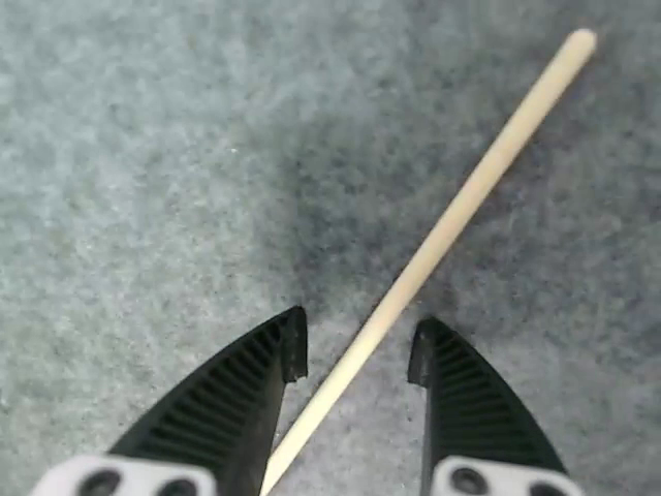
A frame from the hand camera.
[request] What distance is there between the surface at <166, 185> and the chopstick at <465, 197>? I need it in centimeters.
[reply] 9 cm
[request] camera to the surface at <375, 401> distance pls
I need it in centimeters.
[reply] 16 cm
[request] How far from the camera would you say the chopstick at <465, 197> is? I need it in centimeters.
[reply] 13 cm
[request] Is the surface at <573, 110> or is the surface at <51, 268> the farther one from the camera?
[reply] the surface at <51, 268>
